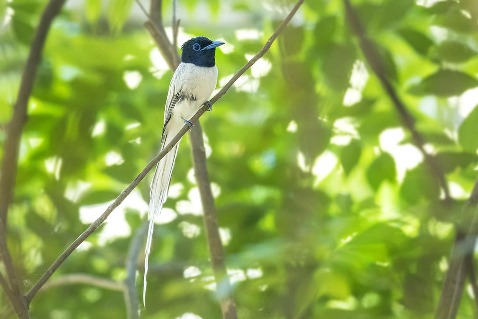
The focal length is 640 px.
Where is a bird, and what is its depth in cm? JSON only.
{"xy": [179, 115], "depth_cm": 80.5}
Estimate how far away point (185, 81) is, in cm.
79.3
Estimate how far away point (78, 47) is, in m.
1.021
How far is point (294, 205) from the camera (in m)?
0.930
